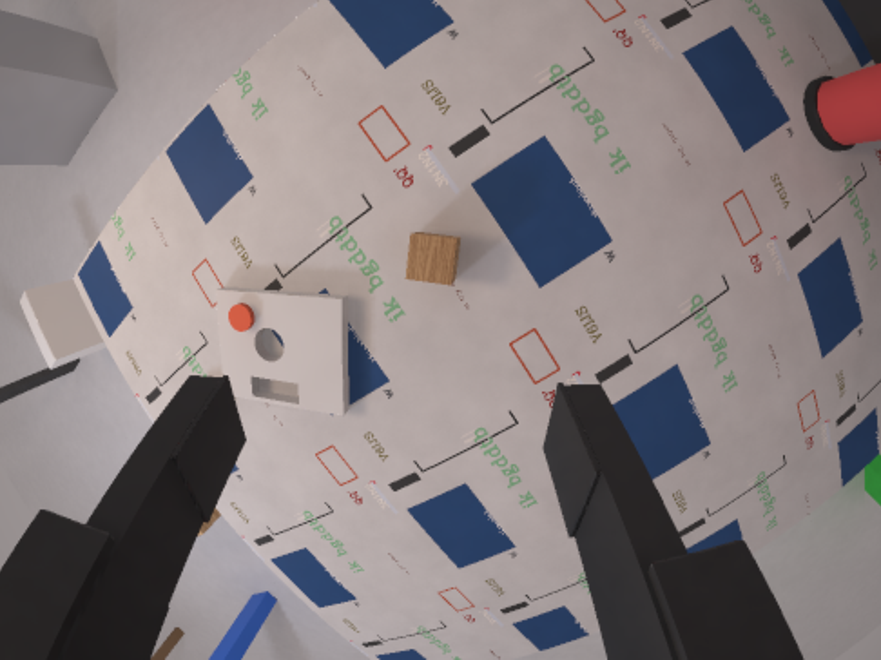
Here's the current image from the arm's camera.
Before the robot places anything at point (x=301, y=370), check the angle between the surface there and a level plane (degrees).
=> 0
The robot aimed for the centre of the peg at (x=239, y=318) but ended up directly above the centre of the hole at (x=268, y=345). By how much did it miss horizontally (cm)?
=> 4.5
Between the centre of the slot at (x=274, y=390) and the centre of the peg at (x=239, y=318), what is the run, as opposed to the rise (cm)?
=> 9.2
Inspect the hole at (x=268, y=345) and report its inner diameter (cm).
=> 4.0
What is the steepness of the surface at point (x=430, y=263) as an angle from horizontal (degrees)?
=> 0
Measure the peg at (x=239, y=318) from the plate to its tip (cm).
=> 0.8
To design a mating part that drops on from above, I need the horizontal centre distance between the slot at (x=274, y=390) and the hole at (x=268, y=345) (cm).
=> 5.5
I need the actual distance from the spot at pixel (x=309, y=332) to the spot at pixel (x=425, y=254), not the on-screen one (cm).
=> 15.7
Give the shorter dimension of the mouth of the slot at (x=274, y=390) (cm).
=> 2.6
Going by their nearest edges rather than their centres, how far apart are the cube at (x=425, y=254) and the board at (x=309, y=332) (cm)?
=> 7.6
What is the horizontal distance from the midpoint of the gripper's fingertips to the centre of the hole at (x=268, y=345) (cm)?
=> 23.7
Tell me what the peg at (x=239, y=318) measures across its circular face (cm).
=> 3.1
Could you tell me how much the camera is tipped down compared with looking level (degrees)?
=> 73
